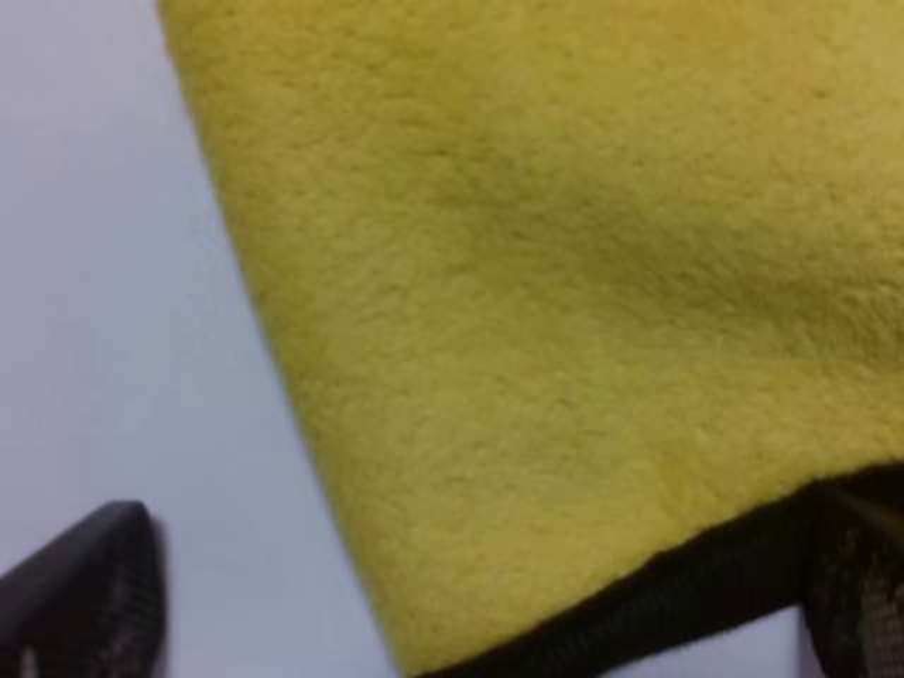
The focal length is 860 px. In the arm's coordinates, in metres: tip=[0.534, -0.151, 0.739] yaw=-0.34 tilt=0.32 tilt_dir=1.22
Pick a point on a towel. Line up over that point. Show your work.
Towel: pixel (569, 250)
Spot straight below the gripper: (472, 554)
Gap right in the image ~ 0.013 m
Gap up in the image ~ 0.043 m
Image right, in the arm's axes = (cos(yaw), sin(yaw)) = (cos(-0.34), sin(-0.34)) = (0.943, -0.333)
Image up, in the arm's axes = (-sin(yaw), cos(yaw)) = (0.333, 0.943)
Move = gap right * image right + gap up * image up = 0.013 * (0.943, -0.333) + 0.043 * (0.333, 0.943) = (0.027, 0.036) m
Target = tip + move = (0.534, -0.151) + (0.027, 0.036) = (0.561, -0.115) m
Distance to move = sqrt(0.027**2 + 0.036**2) = 0.045 m
Lined up already (within 0.02 m)? 0.045 >= 0.02, so no
